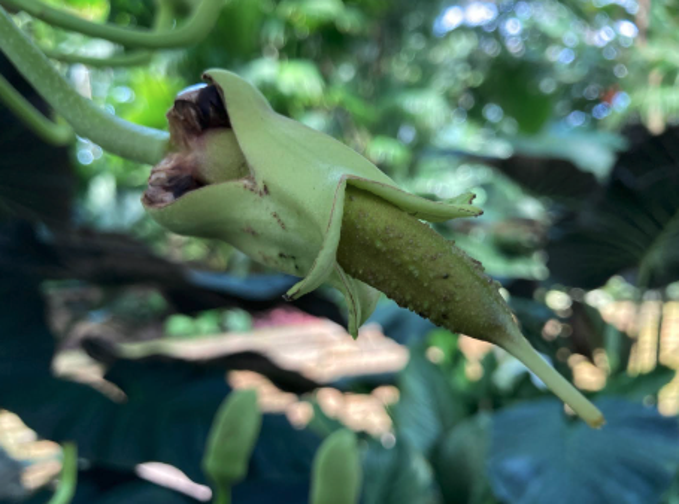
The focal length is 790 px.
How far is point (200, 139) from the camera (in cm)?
16.4
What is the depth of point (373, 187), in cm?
15.0
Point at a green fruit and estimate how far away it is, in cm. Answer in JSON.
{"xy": [439, 284], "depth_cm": 14.9}
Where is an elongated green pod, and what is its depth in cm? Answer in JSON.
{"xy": [327, 218], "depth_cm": 14.7}
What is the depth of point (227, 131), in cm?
16.4
